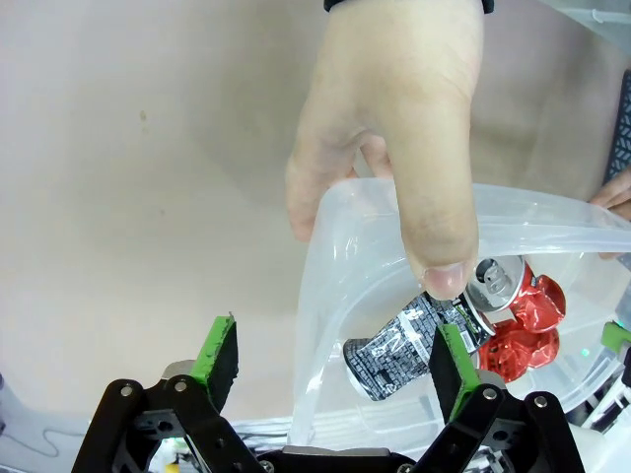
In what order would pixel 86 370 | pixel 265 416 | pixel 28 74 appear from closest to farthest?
pixel 28 74
pixel 86 370
pixel 265 416

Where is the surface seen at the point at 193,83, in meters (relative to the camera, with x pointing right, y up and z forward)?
(-0.103, 0.134, 0.270)

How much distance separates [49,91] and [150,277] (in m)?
0.22

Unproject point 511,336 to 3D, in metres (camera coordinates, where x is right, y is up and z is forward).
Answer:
(0.159, -0.077, 0.255)

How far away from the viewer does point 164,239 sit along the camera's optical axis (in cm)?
33.0

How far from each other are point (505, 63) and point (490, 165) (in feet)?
0.38

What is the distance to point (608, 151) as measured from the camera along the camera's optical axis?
387mm

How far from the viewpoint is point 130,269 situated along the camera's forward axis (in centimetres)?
33.7

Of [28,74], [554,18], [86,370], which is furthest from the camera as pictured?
[86,370]

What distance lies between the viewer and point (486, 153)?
35.3 centimetres

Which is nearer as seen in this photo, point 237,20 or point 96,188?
point 237,20

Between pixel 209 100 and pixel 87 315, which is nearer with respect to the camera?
pixel 209 100

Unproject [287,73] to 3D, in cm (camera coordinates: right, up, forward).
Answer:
(-2.4, 14.4, 28.2)

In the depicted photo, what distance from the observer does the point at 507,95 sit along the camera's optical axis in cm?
32.5

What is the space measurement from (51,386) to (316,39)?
1.841ft

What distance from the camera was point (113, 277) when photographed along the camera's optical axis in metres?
0.34

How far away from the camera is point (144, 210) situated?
31.3 cm

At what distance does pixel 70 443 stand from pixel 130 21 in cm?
66.8

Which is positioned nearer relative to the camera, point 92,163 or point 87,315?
point 92,163

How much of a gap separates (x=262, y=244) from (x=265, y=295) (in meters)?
0.06

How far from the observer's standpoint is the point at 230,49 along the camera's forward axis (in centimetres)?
26.3

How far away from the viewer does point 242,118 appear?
0.29 m

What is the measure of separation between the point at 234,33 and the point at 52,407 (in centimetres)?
58.0
